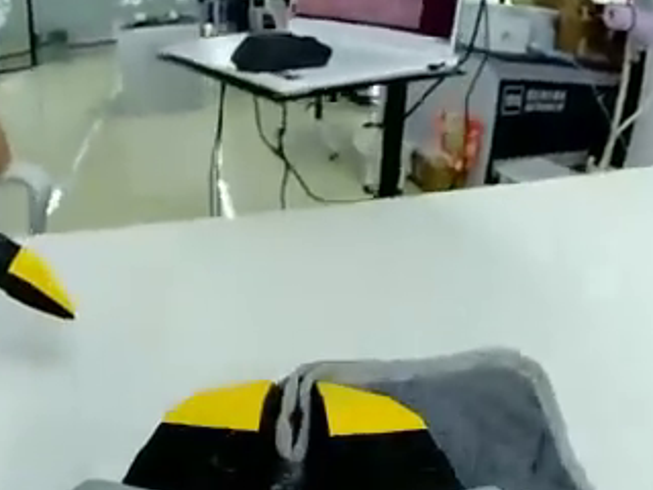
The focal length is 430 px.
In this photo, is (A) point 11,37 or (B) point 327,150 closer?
(B) point 327,150

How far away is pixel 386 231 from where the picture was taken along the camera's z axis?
39.1 cm

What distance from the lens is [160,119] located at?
3.285 meters

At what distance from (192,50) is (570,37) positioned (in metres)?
2.358

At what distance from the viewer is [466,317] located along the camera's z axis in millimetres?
294

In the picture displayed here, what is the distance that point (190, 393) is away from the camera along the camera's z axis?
22.4 cm

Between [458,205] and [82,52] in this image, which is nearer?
[458,205]

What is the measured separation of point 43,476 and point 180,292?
16.8 centimetres

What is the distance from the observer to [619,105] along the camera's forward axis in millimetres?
1822

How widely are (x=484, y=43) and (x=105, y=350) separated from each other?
6.911 ft

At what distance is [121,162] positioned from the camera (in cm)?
258.3

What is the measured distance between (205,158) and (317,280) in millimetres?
2546

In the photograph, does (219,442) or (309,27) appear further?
(309,27)

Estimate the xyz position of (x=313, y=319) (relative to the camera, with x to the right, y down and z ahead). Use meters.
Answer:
(-0.008, 0.050, 0.288)

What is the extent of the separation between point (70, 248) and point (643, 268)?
53.8cm

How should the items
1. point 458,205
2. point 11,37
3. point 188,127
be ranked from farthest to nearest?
point 11,37, point 188,127, point 458,205

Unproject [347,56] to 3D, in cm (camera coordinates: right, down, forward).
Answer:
(2.6, -20.4, 43.9)

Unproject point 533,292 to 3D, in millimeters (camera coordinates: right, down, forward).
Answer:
(165, 42, 317)

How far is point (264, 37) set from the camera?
0.385m

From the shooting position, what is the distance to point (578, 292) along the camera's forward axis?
12.42 inches

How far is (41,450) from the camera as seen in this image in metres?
0.173

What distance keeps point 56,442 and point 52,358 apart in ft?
0.218

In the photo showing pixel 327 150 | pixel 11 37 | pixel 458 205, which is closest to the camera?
pixel 458 205
